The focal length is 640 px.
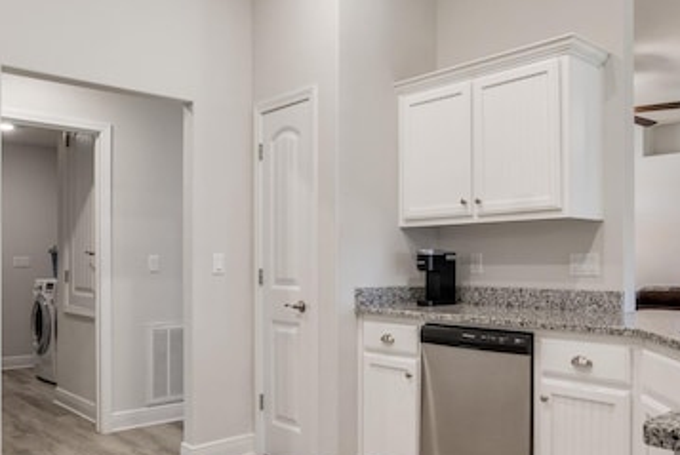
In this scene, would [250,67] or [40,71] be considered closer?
[40,71]

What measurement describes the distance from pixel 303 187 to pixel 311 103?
0.45 m

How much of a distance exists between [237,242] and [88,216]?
1.60 m

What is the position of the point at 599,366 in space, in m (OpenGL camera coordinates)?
(0.99, -0.53, -2.33)

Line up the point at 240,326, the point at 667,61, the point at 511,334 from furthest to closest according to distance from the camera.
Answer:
the point at 667,61, the point at 240,326, the point at 511,334

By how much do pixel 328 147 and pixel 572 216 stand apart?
1304 mm

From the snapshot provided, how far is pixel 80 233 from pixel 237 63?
200 centimetres

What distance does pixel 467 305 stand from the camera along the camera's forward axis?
347cm

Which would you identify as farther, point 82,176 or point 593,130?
point 82,176

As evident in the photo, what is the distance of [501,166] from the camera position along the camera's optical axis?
3036 mm

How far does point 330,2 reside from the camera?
3.43 meters

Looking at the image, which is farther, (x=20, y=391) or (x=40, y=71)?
(x=20, y=391)

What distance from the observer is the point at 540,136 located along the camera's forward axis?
2.87 metres

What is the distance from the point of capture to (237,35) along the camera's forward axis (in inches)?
154

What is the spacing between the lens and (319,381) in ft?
11.0

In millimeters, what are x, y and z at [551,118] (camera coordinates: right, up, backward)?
(949, 481, -2825)

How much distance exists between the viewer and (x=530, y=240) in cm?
325

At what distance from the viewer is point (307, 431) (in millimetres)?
3409

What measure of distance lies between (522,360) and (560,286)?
68 centimetres

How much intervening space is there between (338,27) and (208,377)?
80.5 inches

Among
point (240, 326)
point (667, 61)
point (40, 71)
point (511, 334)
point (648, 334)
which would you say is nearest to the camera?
point (648, 334)

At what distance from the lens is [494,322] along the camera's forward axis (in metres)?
2.68

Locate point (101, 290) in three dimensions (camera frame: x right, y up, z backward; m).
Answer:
(-1.59, -0.44, -4.43)
